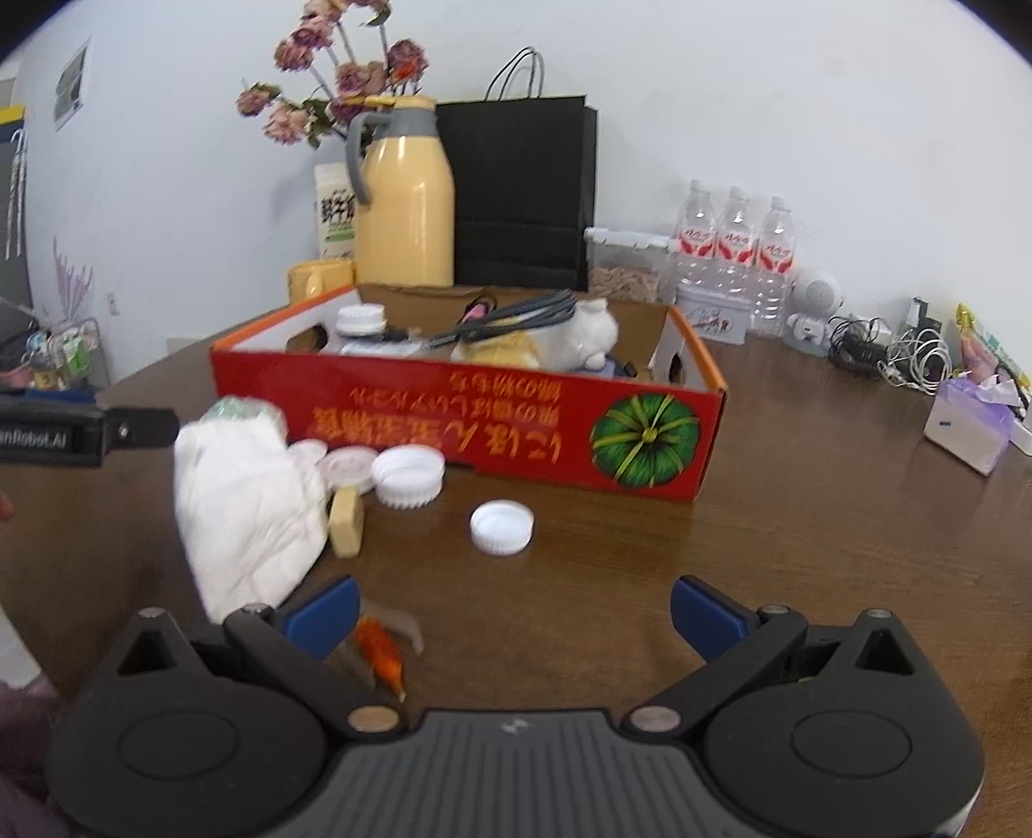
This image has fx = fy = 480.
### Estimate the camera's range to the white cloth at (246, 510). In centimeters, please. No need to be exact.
20 cm

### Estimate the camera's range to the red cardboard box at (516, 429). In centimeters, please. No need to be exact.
26 cm

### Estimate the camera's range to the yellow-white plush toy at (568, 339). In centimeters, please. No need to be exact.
32 cm

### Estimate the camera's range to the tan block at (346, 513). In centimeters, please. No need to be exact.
21 cm

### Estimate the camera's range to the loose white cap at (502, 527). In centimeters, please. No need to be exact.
23 cm

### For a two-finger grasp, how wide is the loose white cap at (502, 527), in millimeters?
31 mm

